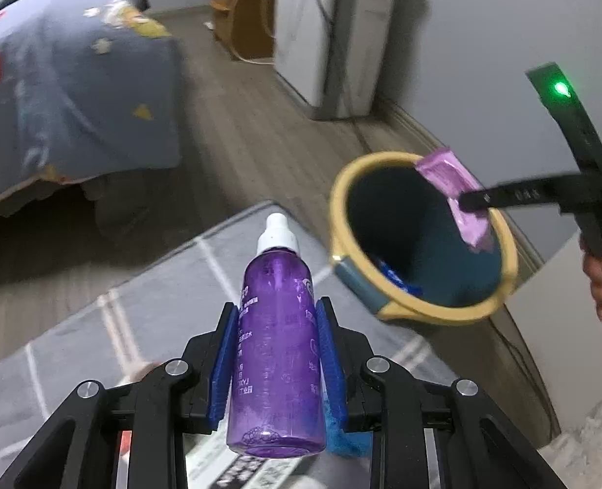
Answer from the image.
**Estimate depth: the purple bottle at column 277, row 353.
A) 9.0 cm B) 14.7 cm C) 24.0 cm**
A

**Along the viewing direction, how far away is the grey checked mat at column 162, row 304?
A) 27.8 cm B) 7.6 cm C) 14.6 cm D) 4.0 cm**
A

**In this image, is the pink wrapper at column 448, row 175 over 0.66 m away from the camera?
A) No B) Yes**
A

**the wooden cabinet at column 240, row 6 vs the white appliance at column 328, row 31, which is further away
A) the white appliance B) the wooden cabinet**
B

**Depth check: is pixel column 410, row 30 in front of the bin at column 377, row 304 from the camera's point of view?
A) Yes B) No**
B

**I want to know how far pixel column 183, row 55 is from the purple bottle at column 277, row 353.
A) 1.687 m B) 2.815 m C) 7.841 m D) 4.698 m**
A

